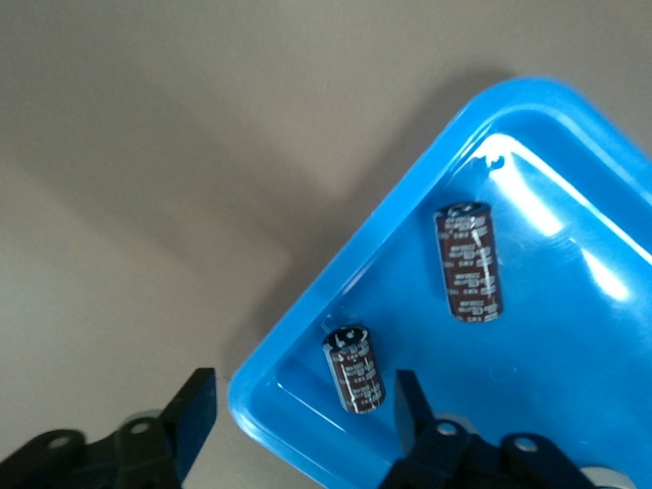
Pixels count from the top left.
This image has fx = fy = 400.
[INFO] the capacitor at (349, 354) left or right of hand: Right
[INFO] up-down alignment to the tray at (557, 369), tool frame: 21 mm down
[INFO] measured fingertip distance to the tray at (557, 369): 175 mm
